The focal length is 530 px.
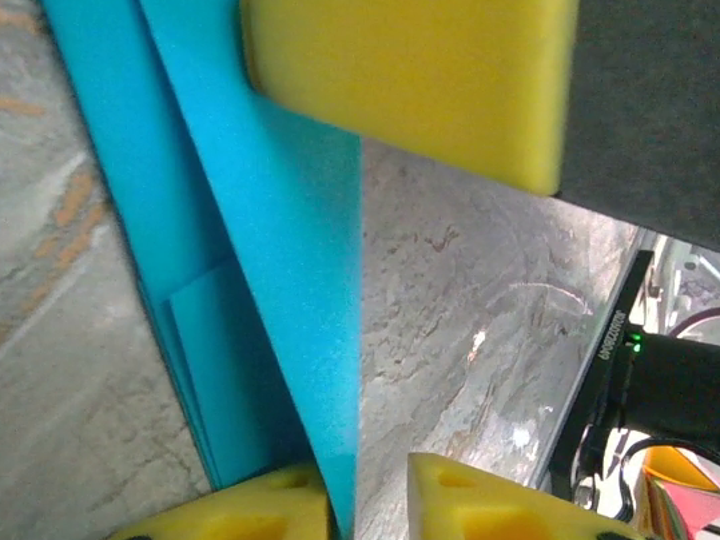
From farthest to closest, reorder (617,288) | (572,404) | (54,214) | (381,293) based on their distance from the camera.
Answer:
(617,288), (572,404), (381,293), (54,214)

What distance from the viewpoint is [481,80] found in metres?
0.05

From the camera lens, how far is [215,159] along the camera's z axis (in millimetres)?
66

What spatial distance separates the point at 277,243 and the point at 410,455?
0.04 metres

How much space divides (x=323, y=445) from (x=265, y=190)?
3.9cm

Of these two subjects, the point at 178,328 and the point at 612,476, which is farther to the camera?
the point at 612,476

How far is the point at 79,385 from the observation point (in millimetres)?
60

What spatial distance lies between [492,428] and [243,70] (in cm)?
14.8

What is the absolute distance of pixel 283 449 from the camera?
0.280 feet

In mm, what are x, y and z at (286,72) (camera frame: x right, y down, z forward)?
(-9, -24, 64)

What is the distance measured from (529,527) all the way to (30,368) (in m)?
0.06

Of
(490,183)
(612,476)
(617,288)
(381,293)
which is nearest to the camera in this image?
(381,293)

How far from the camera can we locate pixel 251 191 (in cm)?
7.0

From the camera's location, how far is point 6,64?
0.05m

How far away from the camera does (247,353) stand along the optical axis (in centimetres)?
7.7

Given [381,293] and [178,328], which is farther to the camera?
[381,293]

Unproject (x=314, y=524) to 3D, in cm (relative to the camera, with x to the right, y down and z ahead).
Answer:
(-0.6, 3.2, 6.6)

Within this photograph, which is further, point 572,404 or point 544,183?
point 572,404

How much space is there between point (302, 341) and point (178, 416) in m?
0.02

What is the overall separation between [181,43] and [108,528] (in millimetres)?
61

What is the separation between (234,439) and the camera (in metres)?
0.08

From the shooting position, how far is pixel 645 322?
38.5 centimetres

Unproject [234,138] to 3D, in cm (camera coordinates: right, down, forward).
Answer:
(-1.6, -1.7, 6.8)
